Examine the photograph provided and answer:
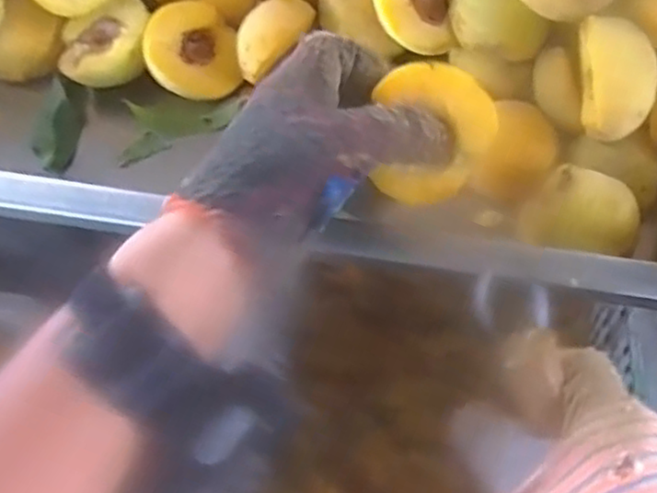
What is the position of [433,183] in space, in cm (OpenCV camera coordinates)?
(5.5, -3.2, 34.3)

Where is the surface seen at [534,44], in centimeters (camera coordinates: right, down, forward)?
(12.8, -12.6, 40.6)

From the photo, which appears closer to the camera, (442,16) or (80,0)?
(442,16)

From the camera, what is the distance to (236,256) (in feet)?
0.981

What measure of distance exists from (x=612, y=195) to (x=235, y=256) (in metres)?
0.210

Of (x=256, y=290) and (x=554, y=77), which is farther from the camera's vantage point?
(x=554, y=77)

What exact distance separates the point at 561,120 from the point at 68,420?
1.025 ft

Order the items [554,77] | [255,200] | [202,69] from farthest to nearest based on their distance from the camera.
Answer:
1. [202,69]
2. [554,77]
3. [255,200]

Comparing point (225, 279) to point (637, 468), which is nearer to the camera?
point (637, 468)

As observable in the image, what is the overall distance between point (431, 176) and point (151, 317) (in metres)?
0.147

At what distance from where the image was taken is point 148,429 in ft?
0.940

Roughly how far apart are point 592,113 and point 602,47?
0.118ft

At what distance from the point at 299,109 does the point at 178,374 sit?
12.4cm

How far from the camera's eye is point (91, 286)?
11.62 inches

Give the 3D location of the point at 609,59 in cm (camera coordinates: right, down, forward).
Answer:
(15.2, -10.2, 34.6)

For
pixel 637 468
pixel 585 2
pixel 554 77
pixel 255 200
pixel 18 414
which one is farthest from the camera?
pixel 554 77

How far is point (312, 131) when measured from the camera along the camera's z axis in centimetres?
30.2

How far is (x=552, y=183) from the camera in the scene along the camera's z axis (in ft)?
1.242

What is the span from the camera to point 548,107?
413 millimetres

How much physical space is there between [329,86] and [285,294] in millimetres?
105

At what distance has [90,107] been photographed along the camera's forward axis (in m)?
0.542

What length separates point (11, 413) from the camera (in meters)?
0.269

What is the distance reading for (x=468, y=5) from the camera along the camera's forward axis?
40.5 cm
